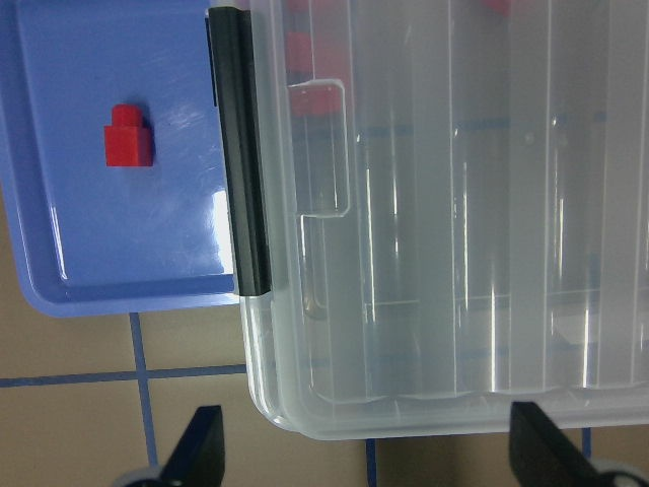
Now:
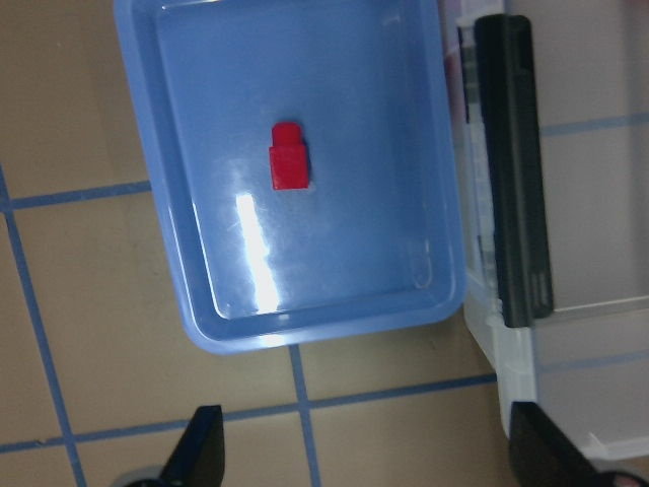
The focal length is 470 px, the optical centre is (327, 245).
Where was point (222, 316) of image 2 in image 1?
[66, 282]
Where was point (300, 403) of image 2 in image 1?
[138, 371]
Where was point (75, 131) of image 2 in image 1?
out of view
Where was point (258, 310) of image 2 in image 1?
[99, 279]
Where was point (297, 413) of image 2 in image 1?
[135, 381]
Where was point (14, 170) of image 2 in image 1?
out of view
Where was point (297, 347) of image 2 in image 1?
[137, 316]
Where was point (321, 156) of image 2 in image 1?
[165, 140]
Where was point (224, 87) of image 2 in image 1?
[77, 69]
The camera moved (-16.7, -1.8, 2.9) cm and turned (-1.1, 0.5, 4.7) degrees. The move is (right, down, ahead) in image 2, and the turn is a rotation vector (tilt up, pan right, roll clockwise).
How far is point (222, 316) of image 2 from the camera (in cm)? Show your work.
In image 1: (66, 282)
Lens distortion: small
With the camera's turn undone = (66, 282) rotated by (1.1, -0.5, -4.7) degrees = (65, 295)
Shift in x = 65 - 222 = -157 px
Pixels from centre = 65 - 327 = -262 px
Depth = (focal length × move right - pixels from centre × move ahead) / shift = (470 × (-16.7) - (-262) × 2.9) / (-157) = (-7849 - (-759.8)) / (-157) = -7089.2 / (-157) = 45.2 cm
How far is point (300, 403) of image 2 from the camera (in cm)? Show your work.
In image 1: (138, 371)
Lens distortion: small
With the camera's turn undone = (138, 371) rotated by (1.1, -0.5, -4.7) degrees = (145, 377)
Shift in x = 145 - 300 = -155 px
Pixels from centre = 145 - 327 = -182 px
Depth = (focal length × move right - pixels from centre × move ahead) / shift = (470 × (-16.7) - (-182) × 2.9) / (-155) = (-7849 - (-527.8)) / (-155) = -7321.2 / (-155) = 47.2 cm
